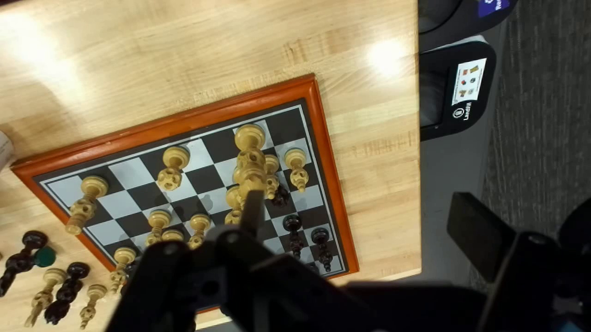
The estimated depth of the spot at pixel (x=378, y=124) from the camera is 0.444 metres.
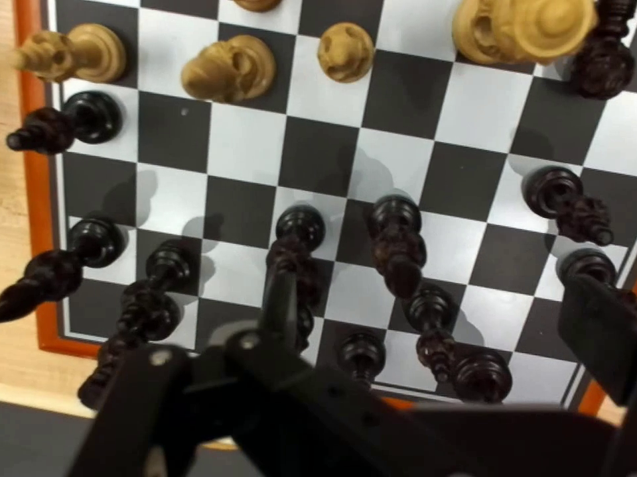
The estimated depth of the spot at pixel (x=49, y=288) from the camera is 0.239 metres.
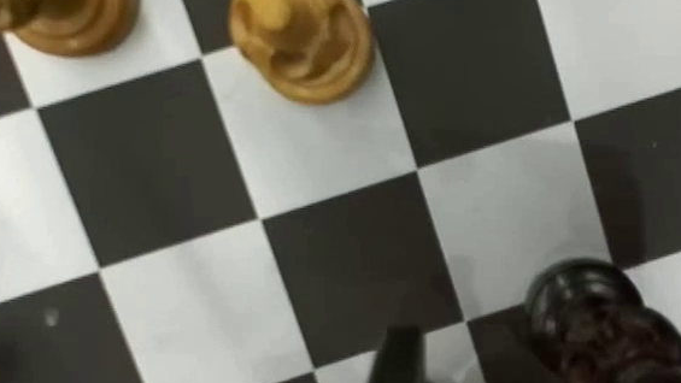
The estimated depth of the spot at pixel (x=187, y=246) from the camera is 0.221 metres.
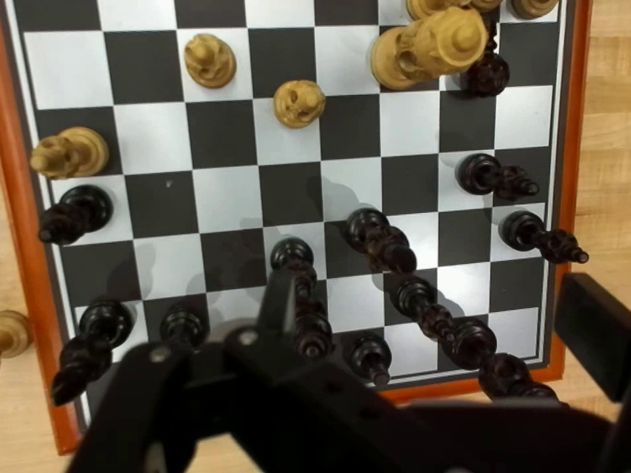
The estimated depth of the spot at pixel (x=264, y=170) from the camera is 0.303 metres.
